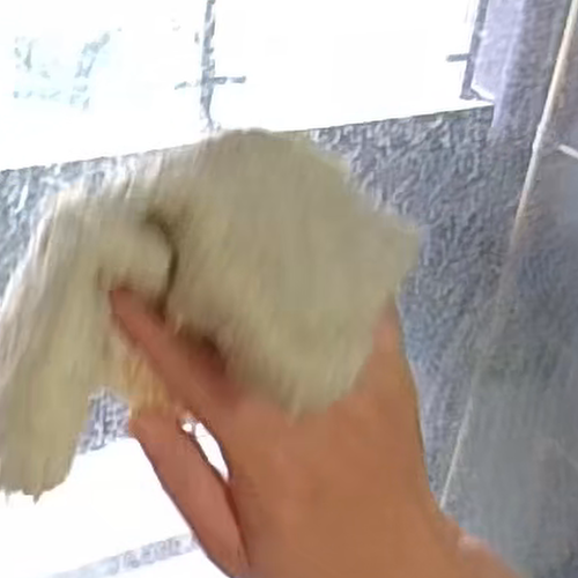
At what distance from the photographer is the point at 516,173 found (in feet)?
1.150

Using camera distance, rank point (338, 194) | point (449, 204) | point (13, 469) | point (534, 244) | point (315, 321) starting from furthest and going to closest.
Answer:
point (534, 244) → point (449, 204) → point (338, 194) → point (315, 321) → point (13, 469)

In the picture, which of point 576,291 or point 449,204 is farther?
point 576,291

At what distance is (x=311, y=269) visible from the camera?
23.1 centimetres

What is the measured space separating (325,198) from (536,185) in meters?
0.147

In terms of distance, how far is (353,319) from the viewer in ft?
0.789

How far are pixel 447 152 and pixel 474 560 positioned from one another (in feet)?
0.476

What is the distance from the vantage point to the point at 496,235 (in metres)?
0.364

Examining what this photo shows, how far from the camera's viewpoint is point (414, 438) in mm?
312

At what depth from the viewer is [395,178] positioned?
322 millimetres

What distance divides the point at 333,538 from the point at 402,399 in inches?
2.03

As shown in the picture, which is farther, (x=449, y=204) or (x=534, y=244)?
(x=534, y=244)

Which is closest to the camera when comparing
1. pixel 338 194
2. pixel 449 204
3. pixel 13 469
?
pixel 13 469

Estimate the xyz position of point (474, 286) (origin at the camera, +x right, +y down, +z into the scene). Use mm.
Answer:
(78, -1, 375)

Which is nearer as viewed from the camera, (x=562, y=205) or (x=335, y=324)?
(x=335, y=324)

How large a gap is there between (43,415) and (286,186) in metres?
0.086

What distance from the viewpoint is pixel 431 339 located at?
38.1cm

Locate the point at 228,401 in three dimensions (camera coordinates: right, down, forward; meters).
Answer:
(-0.018, 0.032, 0.254)

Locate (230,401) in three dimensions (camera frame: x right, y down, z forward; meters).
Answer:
(-0.017, 0.032, 0.254)

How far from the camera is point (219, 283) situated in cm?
21.7

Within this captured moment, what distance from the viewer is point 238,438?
0.264 m

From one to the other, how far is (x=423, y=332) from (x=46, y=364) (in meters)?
0.208

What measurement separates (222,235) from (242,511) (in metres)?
0.102
